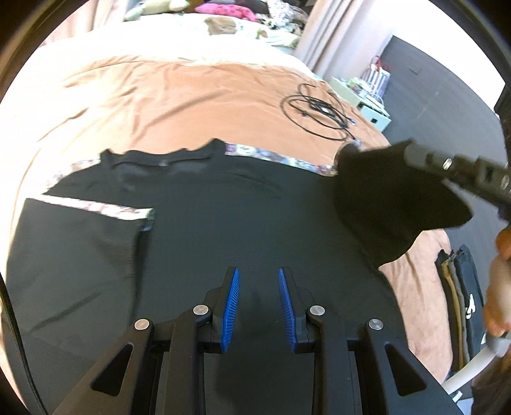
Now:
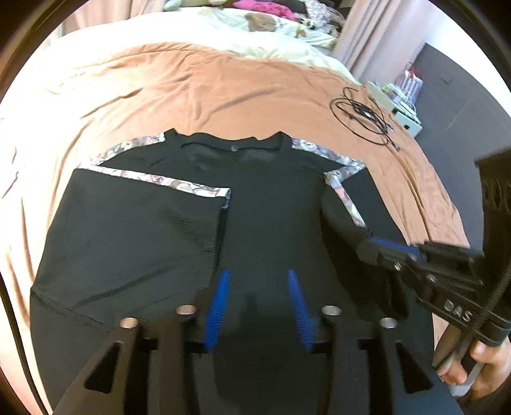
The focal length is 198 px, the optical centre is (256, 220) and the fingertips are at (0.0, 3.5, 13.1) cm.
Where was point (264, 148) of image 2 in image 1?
[196, 159]
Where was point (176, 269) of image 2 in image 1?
[103, 295]
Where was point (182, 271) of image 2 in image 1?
[108, 297]
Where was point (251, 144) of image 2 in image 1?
[181, 156]
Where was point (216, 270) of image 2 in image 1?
[137, 295]
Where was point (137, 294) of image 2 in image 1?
[75, 319]
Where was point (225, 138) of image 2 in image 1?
[156, 153]
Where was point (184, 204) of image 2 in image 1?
[109, 229]
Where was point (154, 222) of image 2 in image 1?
[85, 248]
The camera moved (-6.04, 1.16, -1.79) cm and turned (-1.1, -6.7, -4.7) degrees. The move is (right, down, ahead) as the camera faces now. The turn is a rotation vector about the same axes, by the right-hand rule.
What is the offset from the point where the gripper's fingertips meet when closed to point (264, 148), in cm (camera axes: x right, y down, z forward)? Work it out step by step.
In image 1: (196, 159)
Lens distortion: too large to triangulate
Depth by eye ≈ 29.0 cm
Right of the camera ≈ 1.3 cm
Down from the camera ≈ -11.0 cm
Offset = (right, down, depth) - fingertips = (1.3, -11.0, 29.0) - (0.0, 3.5, 13.1) = (1.3, -14.5, 15.9) cm
Between the fingers? no
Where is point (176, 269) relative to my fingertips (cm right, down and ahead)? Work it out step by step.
In image 1: (103, 295)
Lens distortion: too large to triangulate
Depth by eye ≈ 17.6 cm
Right of the camera ≈ -7.7 cm
Down from the camera ≈ 4.8 cm
Offset = (right, down, depth) - fingertips = (-7.7, 4.8, 17.6) - (0.0, 3.5, 13.1) = (-7.7, 1.3, 4.5) cm
Between the fingers? no
